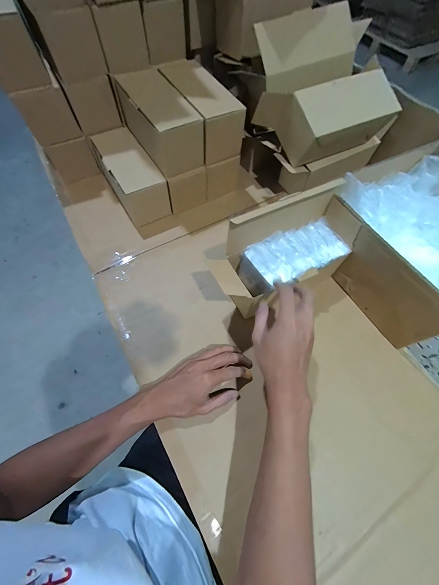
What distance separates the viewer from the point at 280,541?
0.763 ft

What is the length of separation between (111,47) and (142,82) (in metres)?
0.080

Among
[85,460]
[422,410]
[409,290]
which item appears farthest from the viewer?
[422,410]

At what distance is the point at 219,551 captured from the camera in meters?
0.323

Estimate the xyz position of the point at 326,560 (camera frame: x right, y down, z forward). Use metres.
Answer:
(0.144, 0.360, 0.328)

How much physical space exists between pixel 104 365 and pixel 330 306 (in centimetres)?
109.8

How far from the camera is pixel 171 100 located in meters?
0.623

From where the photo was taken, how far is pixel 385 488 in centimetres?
36.6

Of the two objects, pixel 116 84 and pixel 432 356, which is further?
pixel 116 84

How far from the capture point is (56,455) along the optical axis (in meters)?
0.340

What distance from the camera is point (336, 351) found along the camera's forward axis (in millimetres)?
450

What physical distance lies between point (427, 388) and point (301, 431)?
32.2 centimetres

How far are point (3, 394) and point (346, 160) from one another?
1588mm

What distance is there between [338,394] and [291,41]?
74.3 cm

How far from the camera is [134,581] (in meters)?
0.270

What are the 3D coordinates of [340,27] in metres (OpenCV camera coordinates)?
(0.250, -0.547, 0.504)

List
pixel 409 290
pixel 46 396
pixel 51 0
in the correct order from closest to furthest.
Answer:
pixel 409 290 < pixel 51 0 < pixel 46 396

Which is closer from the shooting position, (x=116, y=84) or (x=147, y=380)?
(x=147, y=380)

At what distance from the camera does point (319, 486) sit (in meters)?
0.362

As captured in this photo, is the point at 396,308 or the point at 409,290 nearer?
the point at 409,290

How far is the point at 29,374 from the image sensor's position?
115.5cm

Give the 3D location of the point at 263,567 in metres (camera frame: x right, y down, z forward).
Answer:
(0.042, 0.263, 0.233)

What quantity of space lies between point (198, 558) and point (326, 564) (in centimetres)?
18.1
